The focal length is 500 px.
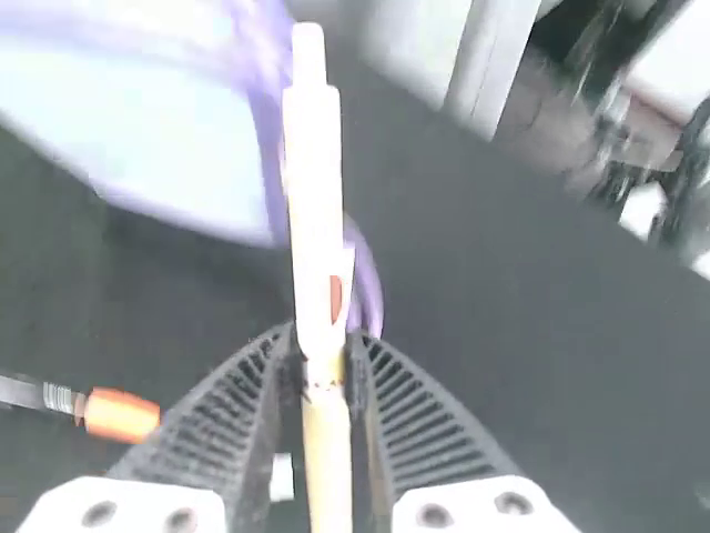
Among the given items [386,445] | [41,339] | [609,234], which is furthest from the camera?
[609,234]

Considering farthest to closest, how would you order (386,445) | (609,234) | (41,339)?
(609,234) > (41,339) > (386,445)

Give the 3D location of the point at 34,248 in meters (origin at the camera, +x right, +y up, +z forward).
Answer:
(-0.197, 0.009, 0.319)

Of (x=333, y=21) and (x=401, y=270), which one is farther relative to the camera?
(x=333, y=21)

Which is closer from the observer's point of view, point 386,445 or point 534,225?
point 386,445

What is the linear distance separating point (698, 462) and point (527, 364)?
0.443 ft

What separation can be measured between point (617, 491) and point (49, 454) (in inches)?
13.50

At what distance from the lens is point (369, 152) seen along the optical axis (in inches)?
15.96

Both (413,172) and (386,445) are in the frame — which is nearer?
(386,445)

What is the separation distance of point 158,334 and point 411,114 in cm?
26.9

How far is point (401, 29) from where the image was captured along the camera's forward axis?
48.5cm

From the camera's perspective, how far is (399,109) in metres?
0.43

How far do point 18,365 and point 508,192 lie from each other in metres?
0.36

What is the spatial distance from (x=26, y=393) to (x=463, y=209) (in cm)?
31.7

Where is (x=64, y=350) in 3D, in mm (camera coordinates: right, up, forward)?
(-166, -52, 296)

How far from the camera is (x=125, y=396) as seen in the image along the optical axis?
29.1cm

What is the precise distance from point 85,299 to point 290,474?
0.16 meters

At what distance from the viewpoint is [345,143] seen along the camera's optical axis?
1.327ft

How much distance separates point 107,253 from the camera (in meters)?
0.33

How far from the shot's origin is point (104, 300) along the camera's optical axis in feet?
1.03

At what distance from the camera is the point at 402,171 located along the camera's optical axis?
40.3cm

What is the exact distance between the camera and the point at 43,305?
12.01 inches

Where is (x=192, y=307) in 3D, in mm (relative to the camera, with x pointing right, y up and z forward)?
(-99, -29, 322)
